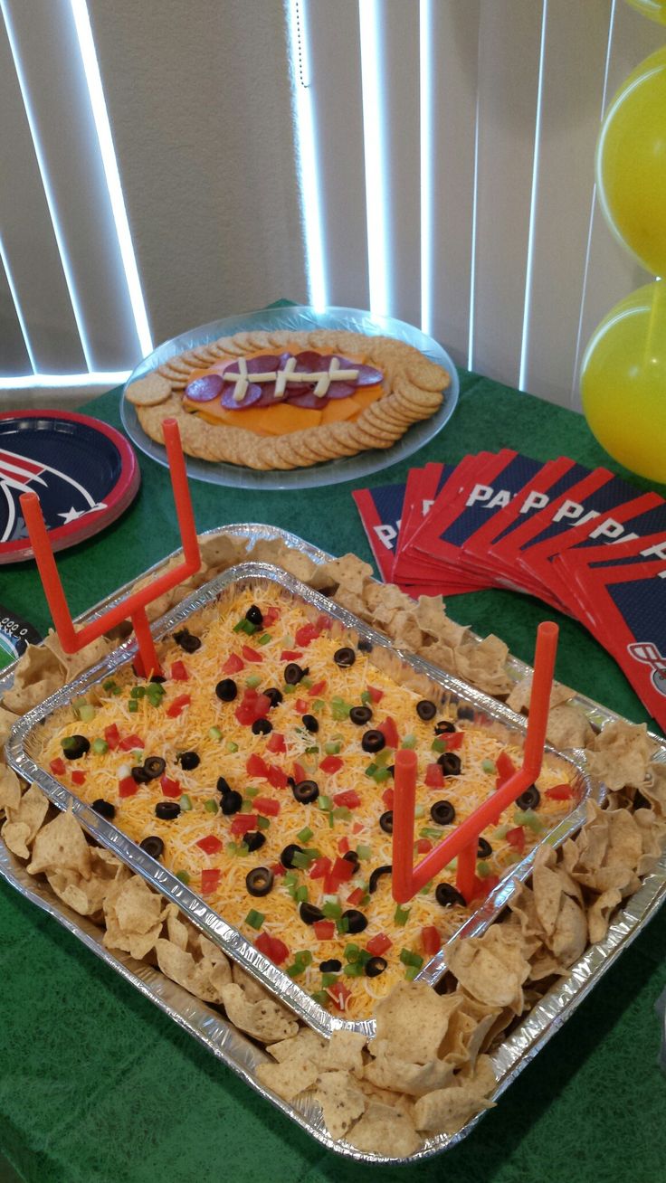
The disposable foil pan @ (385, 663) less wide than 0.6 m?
Yes

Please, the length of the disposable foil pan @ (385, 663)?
0.381 m

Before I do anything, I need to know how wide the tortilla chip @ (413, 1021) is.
0.047 m

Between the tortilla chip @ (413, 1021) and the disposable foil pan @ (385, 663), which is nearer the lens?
The tortilla chip

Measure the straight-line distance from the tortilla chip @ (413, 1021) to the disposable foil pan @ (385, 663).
0.323 m

